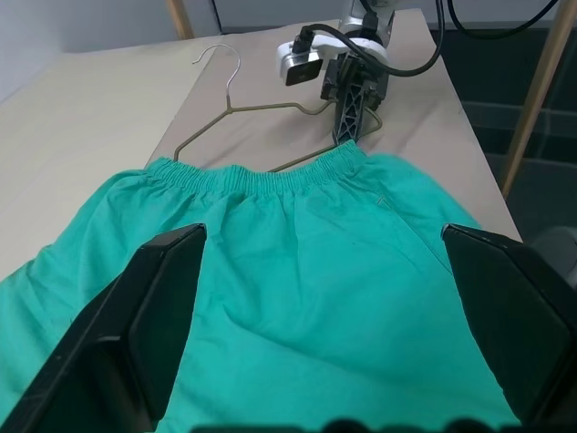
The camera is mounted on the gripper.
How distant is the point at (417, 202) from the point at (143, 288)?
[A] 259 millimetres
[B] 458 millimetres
A
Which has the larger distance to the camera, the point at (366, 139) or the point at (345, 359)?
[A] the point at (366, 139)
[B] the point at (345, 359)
A
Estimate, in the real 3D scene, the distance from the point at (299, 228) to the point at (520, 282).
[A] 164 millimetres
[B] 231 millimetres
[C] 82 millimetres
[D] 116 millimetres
B
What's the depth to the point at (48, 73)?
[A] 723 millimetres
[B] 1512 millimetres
A
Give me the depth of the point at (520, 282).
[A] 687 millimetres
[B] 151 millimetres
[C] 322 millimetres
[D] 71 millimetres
D
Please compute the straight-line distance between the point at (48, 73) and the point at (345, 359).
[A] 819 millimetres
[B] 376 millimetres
A
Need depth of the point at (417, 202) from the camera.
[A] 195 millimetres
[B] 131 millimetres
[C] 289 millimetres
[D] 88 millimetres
C
